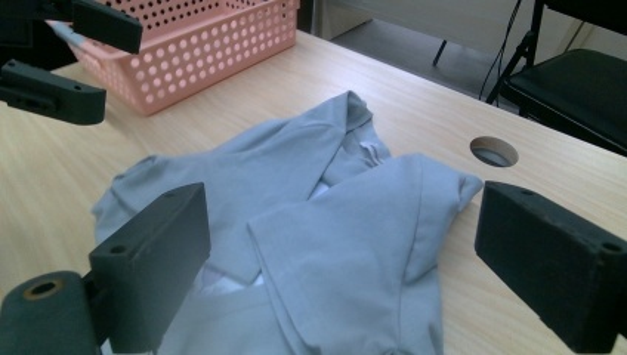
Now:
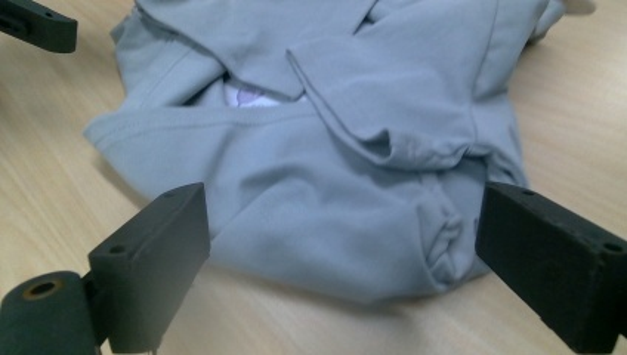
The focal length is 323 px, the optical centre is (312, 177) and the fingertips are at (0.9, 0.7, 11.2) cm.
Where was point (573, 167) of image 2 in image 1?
[489, 353]
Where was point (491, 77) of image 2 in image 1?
[419, 265]
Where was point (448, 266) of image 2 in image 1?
out of view
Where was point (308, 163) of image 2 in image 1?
out of view
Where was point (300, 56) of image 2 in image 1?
[258, 231]
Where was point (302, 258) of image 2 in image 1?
out of view
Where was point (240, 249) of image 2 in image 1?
out of view
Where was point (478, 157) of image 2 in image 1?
out of view
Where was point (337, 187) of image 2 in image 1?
out of view
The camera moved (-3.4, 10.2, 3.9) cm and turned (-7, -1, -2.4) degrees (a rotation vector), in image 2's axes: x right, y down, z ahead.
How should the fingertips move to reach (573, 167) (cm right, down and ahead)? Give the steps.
In image 1: (489, 353)
Lens distortion: small
Corrected for the turn = (489, 353) rotated by (7, 1, 2.4) degrees = (480, 313)
Disparity in y = 313 - 167 = 146 px
Pixels from centre = 313 - 177 = 136 px
Depth = (focal length · move down - pixels from centre · move ahead) / disparity = (323 · 10.2 - 136 · 3.9) / 146 = (3294.6 - 530.4) / 146 = 2764.2 / 146 = 18.9 cm
Right of the camera ≈ 15.4 cm
Down from the camera ≈ -0.5 cm
Offset = (right, down, depth) - fingertips = (15.4, -0.5, 18.9) - (0.9, 0.7, 11.2) = (14.5, -1.2, 7.7) cm
Between the fingers? no
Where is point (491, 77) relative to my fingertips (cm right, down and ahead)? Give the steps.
In image 1: (419, 265)
Lens distortion: small
Corrected for the turn = (419, 265) rotated by (7, 1, 2.4) degrees = (420, 229)
Disparity in y = 229 - 77 = 152 px
Pixels from centre = 229 - 177 = 52 px
Depth = (focal length · move down - pixels from centre · move ahead) / disparity = (323 · 10.2 - 52 · 3.9) / 152 = (3294.6 - 202.8) / 152 = 3091.8 / 152 = 20.3 cm
Right of the camera ≈ 11.4 cm
Down from the camera ≈ -6.3 cm
Offset = (right, down, depth) - fingertips = (11.4, -6.3, 20.3) - (0.9, 0.7, 11.2) = (10.5, -7.0, 9.1) cm
Between the fingers? no
